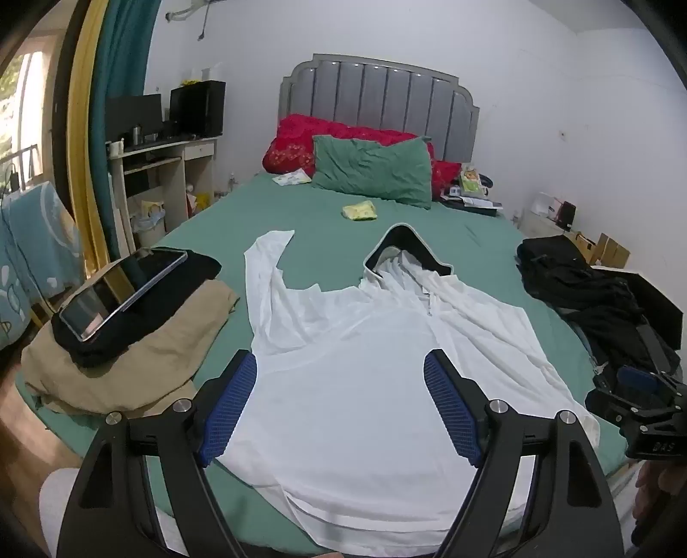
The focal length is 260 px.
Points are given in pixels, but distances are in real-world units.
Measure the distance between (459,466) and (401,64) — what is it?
209.4cm

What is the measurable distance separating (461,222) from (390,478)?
108.2 centimetres

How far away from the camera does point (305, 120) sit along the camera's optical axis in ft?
4.673

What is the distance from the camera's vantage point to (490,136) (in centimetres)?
160.6

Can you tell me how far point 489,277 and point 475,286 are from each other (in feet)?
0.316

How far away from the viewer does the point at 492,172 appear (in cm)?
176.7

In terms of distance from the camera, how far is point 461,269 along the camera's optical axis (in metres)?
0.679

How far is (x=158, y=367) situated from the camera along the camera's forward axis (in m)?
0.261

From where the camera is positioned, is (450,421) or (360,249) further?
(360,249)

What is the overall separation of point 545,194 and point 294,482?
2.617 metres

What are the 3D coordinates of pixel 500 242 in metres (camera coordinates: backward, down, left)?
(-0.932, -0.159, -0.651)

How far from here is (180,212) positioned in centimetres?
153.9

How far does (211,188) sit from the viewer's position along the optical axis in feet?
5.656

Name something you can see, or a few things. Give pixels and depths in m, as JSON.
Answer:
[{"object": "tablet", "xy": [124, 292], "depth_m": 0.290}, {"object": "tan garment", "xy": [129, 356], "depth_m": 0.238}]

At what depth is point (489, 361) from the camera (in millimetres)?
393

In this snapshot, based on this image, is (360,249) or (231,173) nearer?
(360,249)

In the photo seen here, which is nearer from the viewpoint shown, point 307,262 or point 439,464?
point 439,464

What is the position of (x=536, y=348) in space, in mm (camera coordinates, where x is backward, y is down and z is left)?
(-414, 135, -394)
